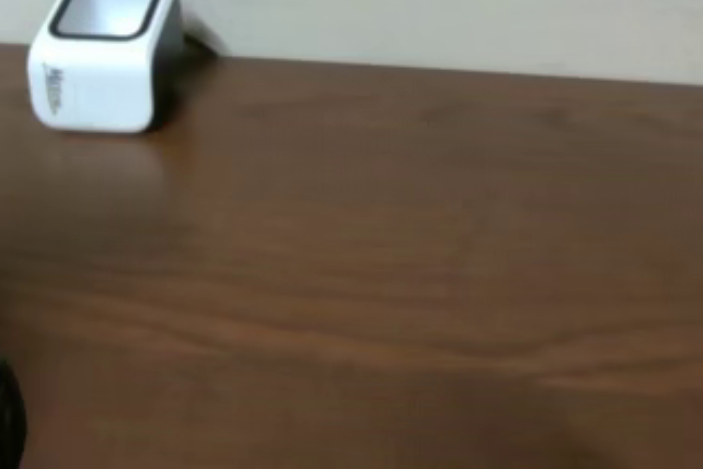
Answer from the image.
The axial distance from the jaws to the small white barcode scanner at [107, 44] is 394 mm.
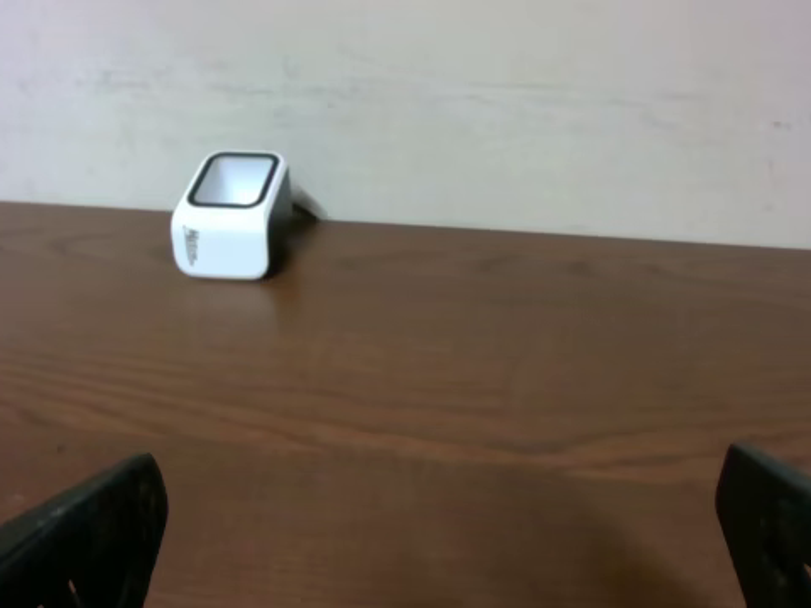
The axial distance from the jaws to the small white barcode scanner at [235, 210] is 394 mm.
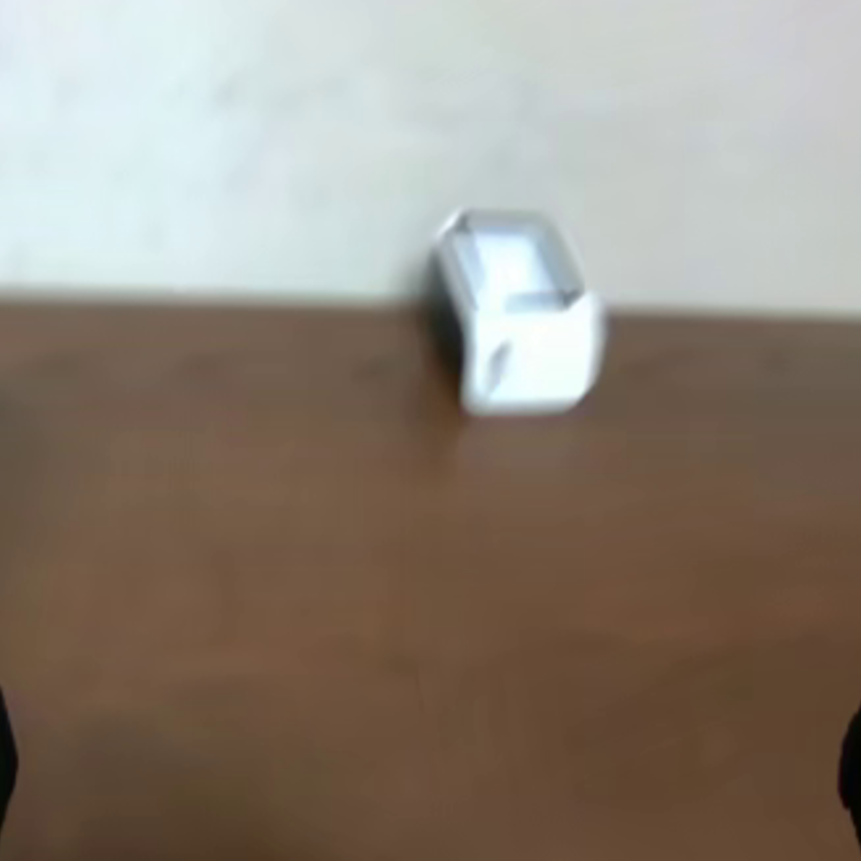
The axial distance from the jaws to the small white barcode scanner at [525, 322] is 426 mm.
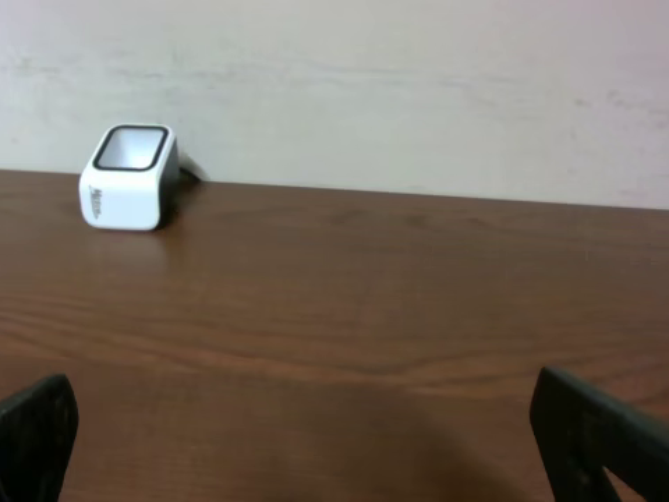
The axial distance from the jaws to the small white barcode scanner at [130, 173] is 393 mm.
